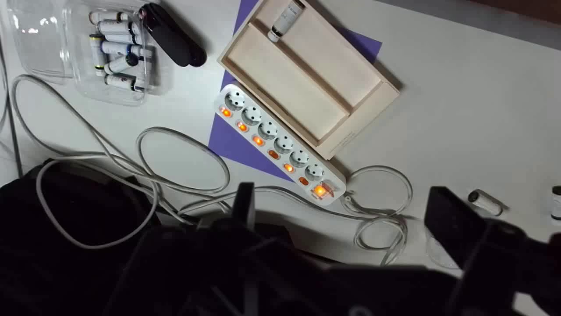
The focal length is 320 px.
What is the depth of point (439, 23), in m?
0.53
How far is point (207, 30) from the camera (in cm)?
59.9
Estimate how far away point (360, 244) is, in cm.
74.5
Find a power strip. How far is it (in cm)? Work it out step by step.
Pixel: (240, 109)
Endpoints: (221, 91), (338, 198)
Size in pixels = sqrt((338 - 221)^2 + (198 - 91)^2) = 159 px
True size: about 31.3 cm
Depth = focal length * true size / size in pixels = 320 * 31.3 / 159 = 63.0 cm
